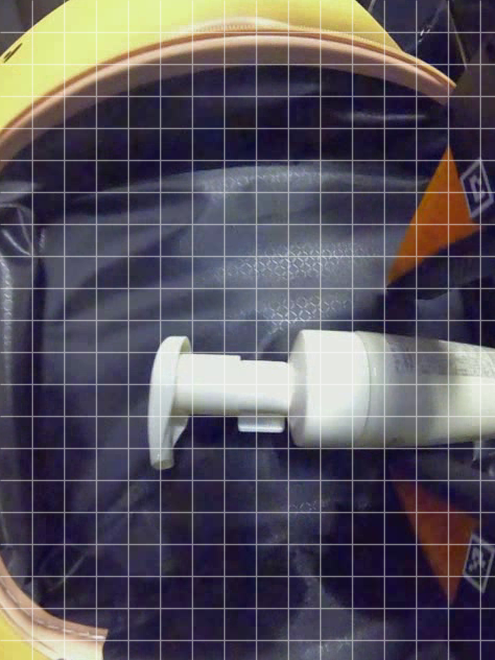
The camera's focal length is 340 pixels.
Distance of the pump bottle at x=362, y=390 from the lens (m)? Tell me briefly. Estimated at 0.099 m.
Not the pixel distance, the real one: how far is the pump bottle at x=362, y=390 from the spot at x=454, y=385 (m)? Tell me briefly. About 0.043 m, straight-line.
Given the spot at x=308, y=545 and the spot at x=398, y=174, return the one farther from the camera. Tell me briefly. Looks like the spot at x=398, y=174.
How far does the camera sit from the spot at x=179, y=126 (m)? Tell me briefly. Somewhere near 0.138 m.
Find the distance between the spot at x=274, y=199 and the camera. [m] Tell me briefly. 0.153 m, roughly.
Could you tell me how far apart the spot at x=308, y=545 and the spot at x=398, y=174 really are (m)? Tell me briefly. Around 0.195 m, point to point.
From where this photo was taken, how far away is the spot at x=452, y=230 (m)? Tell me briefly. Depth: 0.083 m.
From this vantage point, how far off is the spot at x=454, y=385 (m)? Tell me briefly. Close to 0.098 m.
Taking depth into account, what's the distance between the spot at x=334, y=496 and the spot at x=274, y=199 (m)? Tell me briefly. Straight line: 0.138 m.
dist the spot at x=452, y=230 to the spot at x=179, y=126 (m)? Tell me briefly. Straight line: 0.138 m.
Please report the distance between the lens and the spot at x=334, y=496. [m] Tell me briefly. 0.128 m or so.
